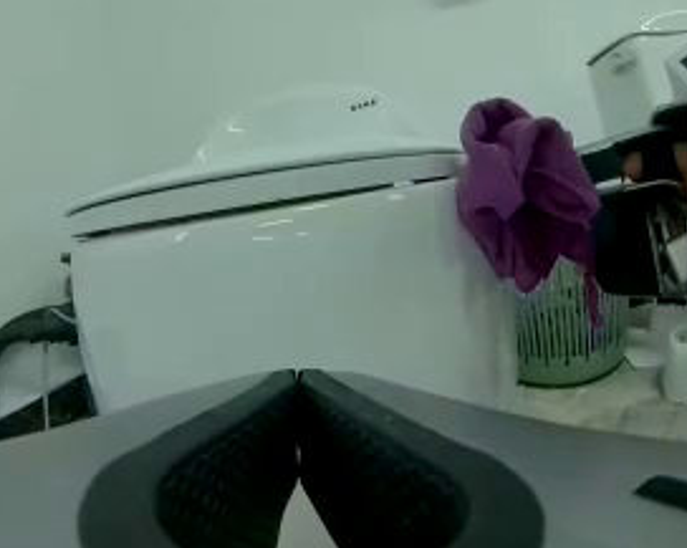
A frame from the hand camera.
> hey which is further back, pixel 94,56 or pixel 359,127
pixel 94,56
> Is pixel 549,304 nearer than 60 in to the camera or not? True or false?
true
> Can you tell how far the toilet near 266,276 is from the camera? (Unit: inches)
7.2
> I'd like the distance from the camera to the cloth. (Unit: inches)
8.2
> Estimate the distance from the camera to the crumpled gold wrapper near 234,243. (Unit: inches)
not visible
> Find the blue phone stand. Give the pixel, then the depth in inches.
no blue phone stand in this image
